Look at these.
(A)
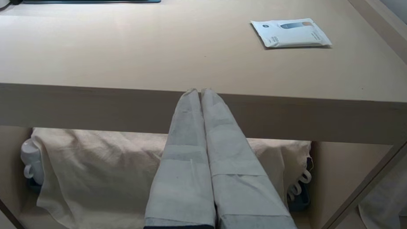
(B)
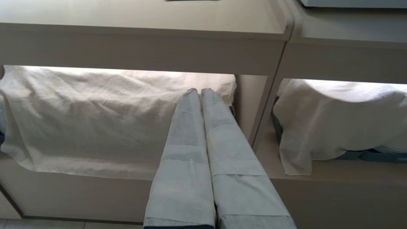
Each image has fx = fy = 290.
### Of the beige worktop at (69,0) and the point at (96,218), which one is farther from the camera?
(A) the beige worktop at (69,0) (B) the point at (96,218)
(B)

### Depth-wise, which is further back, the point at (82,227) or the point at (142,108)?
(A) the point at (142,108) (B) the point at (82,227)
(B)

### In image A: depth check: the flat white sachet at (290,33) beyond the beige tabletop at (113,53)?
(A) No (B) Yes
(B)

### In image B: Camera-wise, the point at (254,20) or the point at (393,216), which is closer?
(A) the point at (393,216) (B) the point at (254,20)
(B)

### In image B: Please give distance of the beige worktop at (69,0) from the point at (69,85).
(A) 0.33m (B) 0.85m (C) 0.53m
(A)

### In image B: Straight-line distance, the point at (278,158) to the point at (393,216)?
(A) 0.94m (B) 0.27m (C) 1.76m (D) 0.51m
(D)

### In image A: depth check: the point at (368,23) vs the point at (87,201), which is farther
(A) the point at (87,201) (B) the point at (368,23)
(A)

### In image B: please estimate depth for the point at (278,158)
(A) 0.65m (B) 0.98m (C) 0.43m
(B)

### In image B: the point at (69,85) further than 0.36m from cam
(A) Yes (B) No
(A)

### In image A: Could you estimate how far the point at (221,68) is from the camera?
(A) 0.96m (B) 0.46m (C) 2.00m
(B)

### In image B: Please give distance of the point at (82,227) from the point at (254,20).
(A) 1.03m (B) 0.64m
(A)

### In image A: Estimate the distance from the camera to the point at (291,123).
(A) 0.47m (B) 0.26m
(A)

